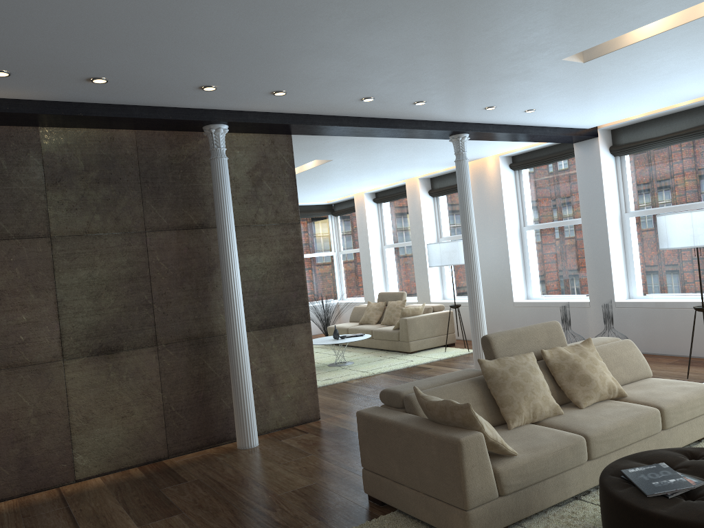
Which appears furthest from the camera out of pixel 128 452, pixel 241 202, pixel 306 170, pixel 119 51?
pixel 306 170

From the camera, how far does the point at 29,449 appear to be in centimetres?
478

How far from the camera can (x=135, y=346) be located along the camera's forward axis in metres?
5.25

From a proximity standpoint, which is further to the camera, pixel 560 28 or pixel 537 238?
pixel 537 238

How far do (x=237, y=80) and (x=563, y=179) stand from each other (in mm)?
6085

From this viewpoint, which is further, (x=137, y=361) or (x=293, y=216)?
(x=293, y=216)

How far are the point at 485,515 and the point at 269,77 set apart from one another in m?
3.32

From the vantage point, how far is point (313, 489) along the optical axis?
4.26m

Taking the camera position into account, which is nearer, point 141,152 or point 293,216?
point 141,152

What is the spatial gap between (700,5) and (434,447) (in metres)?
3.53

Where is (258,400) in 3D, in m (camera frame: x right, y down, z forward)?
(-0.89, 1.30, 5.83)

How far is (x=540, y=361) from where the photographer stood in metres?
4.49

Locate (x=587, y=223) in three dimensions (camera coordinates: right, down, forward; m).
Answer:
(3.25, -0.56, 8.42)

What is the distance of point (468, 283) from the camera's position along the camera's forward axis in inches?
277

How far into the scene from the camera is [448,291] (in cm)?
1145

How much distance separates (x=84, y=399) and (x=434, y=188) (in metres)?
7.89

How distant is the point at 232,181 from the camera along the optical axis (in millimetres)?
5798

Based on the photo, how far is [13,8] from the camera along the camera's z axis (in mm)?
3070

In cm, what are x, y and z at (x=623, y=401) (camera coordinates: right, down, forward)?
(194, 98, 435)

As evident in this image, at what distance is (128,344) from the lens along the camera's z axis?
17.1 ft

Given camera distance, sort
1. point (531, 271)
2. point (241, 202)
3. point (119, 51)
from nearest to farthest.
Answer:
point (119, 51) < point (241, 202) < point (531, 271)

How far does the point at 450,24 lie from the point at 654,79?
2.97 meters

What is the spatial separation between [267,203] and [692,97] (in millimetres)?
4840
